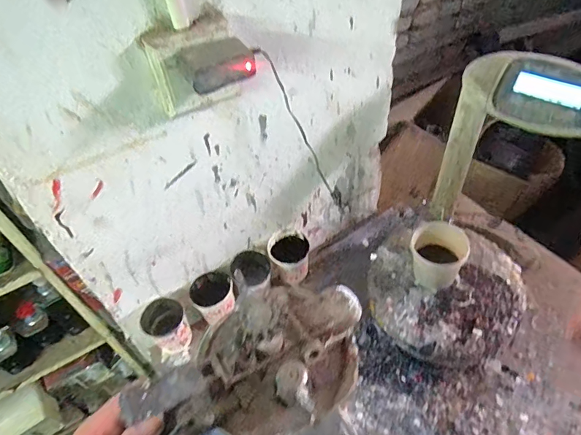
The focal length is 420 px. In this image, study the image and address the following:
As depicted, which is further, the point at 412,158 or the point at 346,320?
the point at 412,158

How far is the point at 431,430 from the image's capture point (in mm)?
580

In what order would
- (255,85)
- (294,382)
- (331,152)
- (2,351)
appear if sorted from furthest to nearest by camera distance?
(2,351)
(331,152)
(255,85)
(294,382)

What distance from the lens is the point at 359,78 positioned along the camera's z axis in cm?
58.7

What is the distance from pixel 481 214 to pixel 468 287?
24.9 cm

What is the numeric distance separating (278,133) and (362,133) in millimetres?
157

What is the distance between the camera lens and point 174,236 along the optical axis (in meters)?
0.61

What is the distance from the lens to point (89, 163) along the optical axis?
0.47m

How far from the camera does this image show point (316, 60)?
532 millimetres

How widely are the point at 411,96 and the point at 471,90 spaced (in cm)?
77.9

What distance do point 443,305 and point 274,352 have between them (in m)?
0.42

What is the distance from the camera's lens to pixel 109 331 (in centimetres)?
117.0

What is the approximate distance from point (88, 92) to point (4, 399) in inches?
40.69

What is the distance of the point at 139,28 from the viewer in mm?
403

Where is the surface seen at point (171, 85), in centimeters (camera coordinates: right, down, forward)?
(-12.3, -13.7, 43.3)

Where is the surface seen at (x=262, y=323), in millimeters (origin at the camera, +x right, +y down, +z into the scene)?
(-18, 68, 267)

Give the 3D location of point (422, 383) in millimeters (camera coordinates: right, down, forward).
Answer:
(198, 249, 625)

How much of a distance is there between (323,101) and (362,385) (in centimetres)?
42.3

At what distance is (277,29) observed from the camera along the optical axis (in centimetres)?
47.4

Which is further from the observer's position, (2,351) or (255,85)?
(2,351)

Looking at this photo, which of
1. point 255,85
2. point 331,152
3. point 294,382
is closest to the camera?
point 294,382

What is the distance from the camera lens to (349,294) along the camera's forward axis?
326mm

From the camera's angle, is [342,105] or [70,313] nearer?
[342,105]
